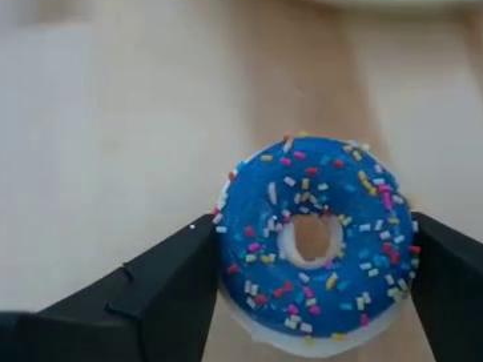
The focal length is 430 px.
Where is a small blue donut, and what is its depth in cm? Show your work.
Position in the image: (316, 176)
Edges: (316, 137), (316, 337)
Apparent size = 337 − 137 = 200 px
True size ≈ 4.3 cm
Depth = focal length × true size / apparent size = 430 × 4.3 / 200 = 9.2 cm
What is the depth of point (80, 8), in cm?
15.0
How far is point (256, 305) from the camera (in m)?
0.09
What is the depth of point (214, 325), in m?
0.12
